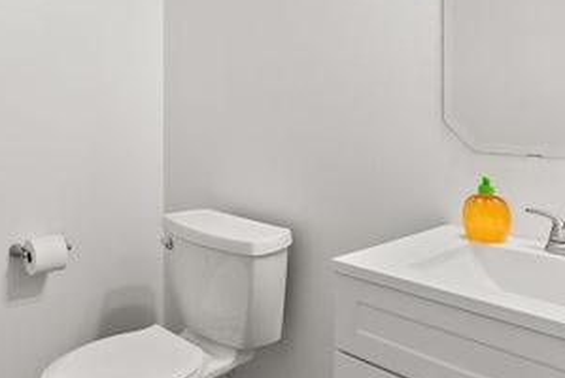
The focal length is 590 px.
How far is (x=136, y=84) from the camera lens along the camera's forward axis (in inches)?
86.0

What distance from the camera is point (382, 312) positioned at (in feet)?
3.98

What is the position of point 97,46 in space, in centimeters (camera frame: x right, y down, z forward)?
(-67, -52, 204)

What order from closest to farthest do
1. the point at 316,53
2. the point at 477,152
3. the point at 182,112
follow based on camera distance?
the point at 477,152
the point at 316,53
the point at 182,112

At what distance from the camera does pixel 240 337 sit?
5.85ft

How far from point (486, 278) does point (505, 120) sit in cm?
36

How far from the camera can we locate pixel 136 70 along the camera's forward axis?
2.18 meters

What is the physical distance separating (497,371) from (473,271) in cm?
33

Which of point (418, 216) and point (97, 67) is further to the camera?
point (97, 67)

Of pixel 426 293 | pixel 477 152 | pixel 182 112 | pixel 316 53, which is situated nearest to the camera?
pixel 426 293

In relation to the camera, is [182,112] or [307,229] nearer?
[307,229]

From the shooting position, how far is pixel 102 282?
2.18 m

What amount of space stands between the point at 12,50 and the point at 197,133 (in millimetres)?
720

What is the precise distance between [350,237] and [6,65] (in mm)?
1203

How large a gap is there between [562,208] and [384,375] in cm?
54

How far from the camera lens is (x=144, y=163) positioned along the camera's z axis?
2256 mm

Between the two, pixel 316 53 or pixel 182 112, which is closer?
pixel 316 53

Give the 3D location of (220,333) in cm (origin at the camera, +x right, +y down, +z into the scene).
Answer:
(-19, 42, 180)

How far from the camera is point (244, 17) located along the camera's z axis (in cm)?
194

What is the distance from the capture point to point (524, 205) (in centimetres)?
145

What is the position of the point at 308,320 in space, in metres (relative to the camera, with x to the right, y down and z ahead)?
(0.06, 0.38, 1.88)

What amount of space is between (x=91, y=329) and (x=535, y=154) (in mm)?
1566

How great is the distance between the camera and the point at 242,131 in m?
2.00
